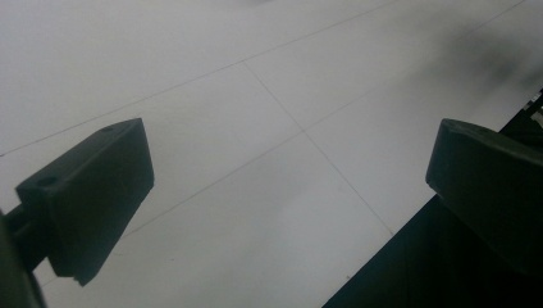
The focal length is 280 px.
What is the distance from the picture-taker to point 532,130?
293 millimetres

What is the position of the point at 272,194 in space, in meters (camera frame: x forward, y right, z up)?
(0.207, 0.000, -0.030)

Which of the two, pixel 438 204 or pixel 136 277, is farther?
pixel 438 204

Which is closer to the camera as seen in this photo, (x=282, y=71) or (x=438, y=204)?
(x=438, y=204)

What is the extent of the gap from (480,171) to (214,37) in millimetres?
260

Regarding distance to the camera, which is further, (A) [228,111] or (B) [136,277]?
(A) [228,111]

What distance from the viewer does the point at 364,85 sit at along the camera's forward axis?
28.1 cm

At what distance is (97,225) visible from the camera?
0.205ft

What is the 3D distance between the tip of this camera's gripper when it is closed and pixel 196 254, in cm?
11.1

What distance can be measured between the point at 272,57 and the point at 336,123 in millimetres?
93

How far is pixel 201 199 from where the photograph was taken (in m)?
0.20

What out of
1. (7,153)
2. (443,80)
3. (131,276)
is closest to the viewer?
(131,276)

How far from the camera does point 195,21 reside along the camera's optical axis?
28.1cm

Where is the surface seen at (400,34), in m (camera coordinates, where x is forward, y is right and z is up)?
(0.336, 0.156, 0.146)

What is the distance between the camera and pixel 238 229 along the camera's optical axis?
0.19m

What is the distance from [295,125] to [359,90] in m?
0.08

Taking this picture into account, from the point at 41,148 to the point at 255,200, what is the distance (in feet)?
0.50

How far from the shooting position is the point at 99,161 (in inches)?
2.45

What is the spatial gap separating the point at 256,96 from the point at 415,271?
18.6 centimetres

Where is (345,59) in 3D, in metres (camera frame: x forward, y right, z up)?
(0.295, 0.078, 0.100)

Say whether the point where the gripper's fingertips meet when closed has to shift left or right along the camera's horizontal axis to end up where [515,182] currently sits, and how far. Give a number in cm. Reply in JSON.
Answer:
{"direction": "right", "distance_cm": 5.3}

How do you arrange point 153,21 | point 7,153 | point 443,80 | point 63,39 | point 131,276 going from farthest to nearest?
point 443,80 > point 153,21 > point 63,39 > point 7,153 > point 131,276

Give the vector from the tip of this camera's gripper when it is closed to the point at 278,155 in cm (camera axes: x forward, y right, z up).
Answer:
(11.6, 0.1, -0.6)

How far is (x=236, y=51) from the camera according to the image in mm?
270

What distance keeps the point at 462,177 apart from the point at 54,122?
248 millimetres

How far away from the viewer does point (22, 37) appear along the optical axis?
0.23m

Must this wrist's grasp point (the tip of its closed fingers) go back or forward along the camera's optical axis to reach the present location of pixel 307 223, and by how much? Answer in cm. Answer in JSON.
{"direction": "forward", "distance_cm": 9.4}
